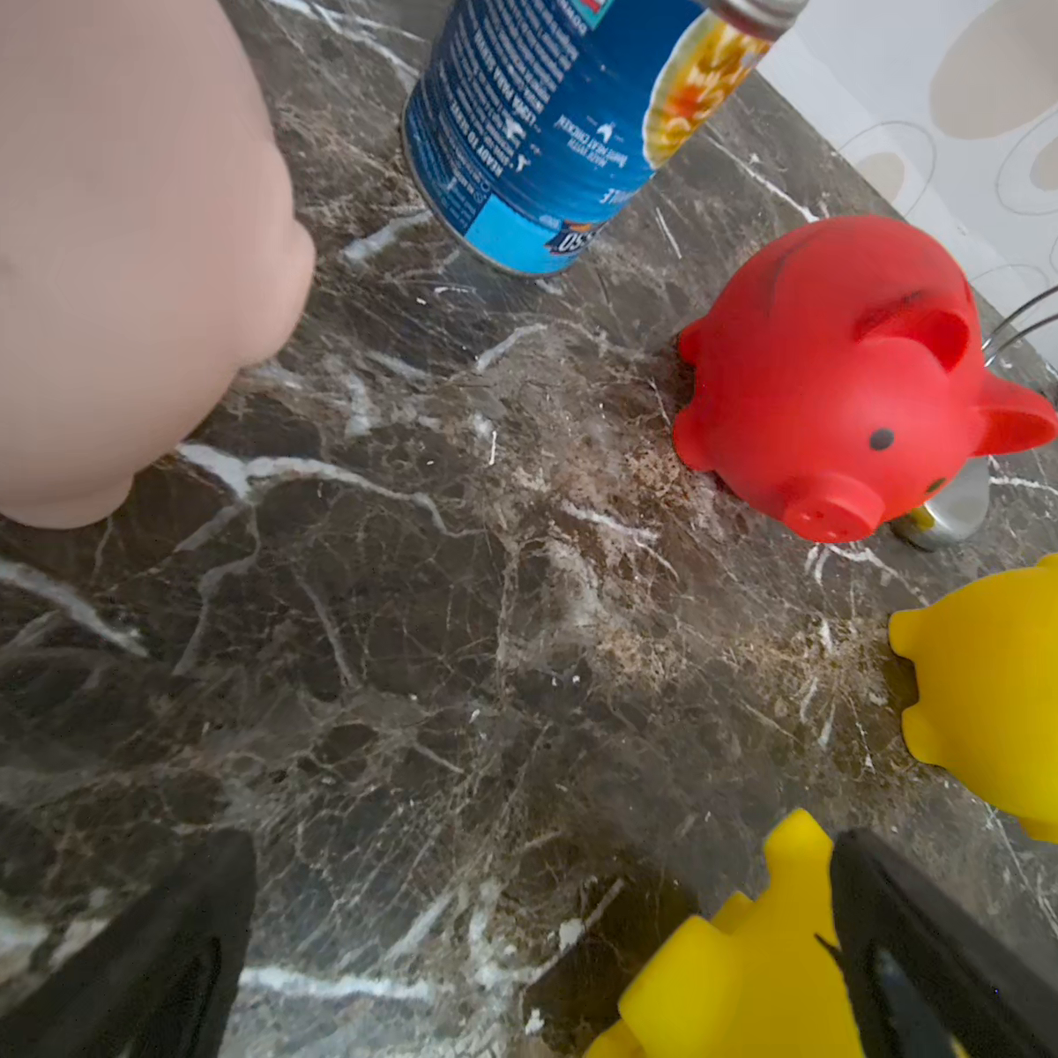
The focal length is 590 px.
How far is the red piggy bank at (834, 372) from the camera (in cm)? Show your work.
Real span ≈ 10.6 cm
Opposite edges: (768, 245), (907, 510)
Span in the image = √((907 - 768)² + (510 - 245)²) = 299 px
Distance from the camera = focal length · real span / span in the image = 590 · 10.6 / 299 = 20.9 cm
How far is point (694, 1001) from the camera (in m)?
0.138
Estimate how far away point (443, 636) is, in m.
0.180
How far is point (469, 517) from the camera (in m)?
0.196
